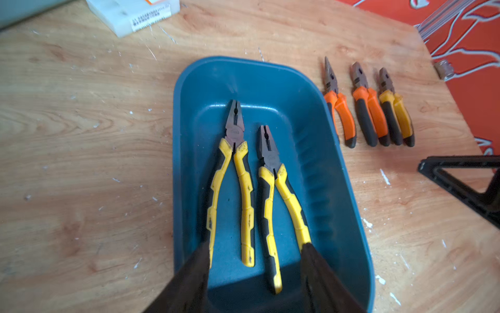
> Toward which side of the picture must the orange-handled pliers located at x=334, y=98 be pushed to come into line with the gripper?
left
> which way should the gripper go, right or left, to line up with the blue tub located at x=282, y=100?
right
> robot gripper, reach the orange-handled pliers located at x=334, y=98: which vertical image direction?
up
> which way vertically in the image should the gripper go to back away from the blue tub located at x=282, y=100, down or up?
down
